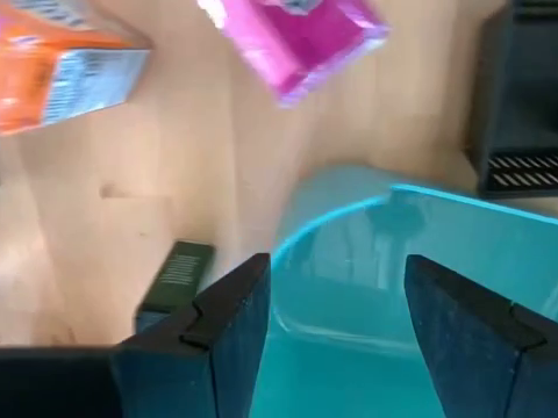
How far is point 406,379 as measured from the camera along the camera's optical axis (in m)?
0.299

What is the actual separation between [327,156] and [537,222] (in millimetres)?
168

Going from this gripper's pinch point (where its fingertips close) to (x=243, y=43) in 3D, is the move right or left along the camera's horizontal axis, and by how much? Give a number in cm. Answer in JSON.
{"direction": "left", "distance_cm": 3.0}

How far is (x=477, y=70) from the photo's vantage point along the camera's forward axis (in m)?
0.229

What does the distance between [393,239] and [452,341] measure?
0.205 metres

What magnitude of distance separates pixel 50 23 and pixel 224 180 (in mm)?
139

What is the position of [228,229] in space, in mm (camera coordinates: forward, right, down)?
(279, -36, 15)

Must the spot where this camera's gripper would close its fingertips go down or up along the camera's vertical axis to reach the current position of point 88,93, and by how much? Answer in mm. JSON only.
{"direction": "up", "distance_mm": 70}

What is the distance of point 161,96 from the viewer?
245mm

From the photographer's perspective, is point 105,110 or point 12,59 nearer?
point 12,59

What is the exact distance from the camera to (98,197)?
0.272 metres

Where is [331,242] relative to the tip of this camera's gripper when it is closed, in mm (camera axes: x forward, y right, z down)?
(170, 21, 6)

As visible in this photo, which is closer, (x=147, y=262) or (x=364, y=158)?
(x=364, y=158)

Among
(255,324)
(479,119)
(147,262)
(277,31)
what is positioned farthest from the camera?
(147,262)

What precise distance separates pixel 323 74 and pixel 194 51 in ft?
0.456

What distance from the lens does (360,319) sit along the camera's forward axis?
305 millimetres

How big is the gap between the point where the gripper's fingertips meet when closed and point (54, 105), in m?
0.125

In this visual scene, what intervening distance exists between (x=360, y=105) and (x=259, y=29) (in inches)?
5.53

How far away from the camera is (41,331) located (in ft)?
1.042

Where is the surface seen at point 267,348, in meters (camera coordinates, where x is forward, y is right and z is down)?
(0.294, -0.008, 0.109)

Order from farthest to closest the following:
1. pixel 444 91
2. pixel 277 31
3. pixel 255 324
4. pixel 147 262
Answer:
pixel 147 262 → pixel 444 91 → pixel 277 31 → pixel 255 324

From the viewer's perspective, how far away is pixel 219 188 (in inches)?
10.53

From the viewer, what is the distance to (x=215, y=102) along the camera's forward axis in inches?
9.66

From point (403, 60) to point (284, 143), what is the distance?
0.093m

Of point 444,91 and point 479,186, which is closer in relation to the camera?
point 479,186

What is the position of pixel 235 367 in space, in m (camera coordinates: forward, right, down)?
(0.072, -0.008, 0.030)

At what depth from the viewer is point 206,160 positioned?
0.853 feet
